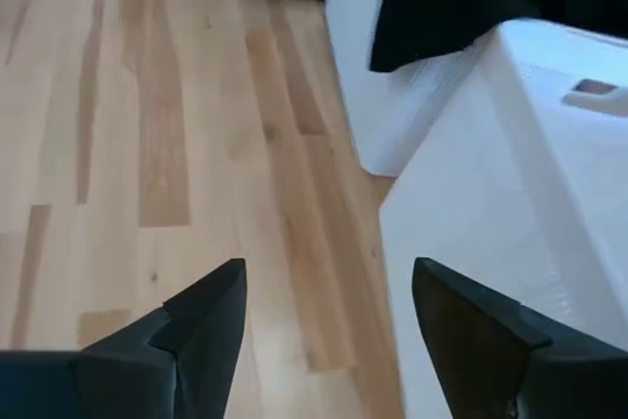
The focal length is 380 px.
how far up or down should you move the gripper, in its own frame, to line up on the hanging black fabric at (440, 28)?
Go 8.5 cm up.

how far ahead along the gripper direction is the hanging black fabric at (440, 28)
20.5 cm in the pointing direction.

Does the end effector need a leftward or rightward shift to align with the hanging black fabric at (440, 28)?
I'd say right.

